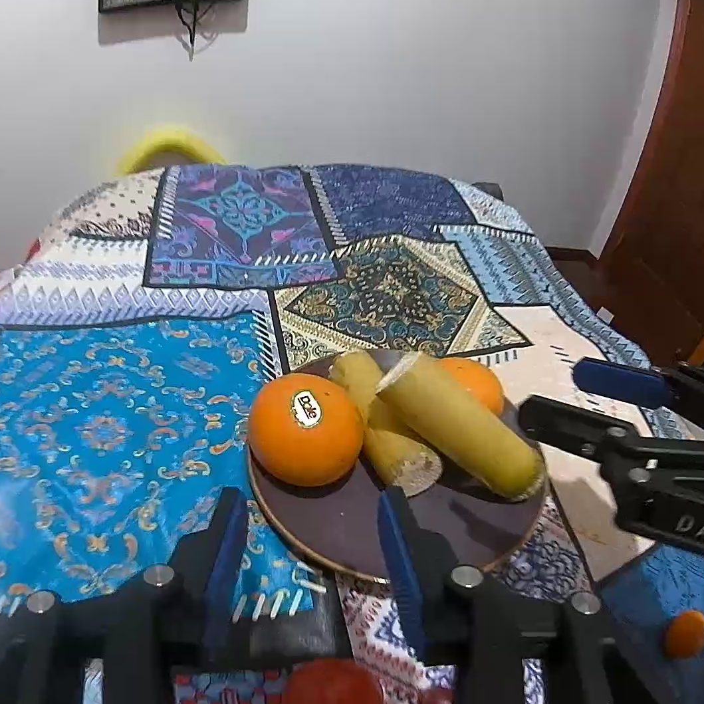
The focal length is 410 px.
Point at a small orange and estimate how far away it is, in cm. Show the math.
Location: (304, 426)
Edges: (249, 416), (362, 443)
Size in the image = sqrt((362 - 249)^2 + (443 - 416)^2) = 116 px
Real size: about 6.2 cm
Depth = focal length * real size / size in the image = 410 * 6.2 / 116 = 21.9 cm
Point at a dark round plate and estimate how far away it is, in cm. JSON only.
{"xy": [330, 525], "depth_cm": 21.8}
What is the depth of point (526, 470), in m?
0.212
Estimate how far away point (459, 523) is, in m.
0.224
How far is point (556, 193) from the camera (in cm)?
146.2
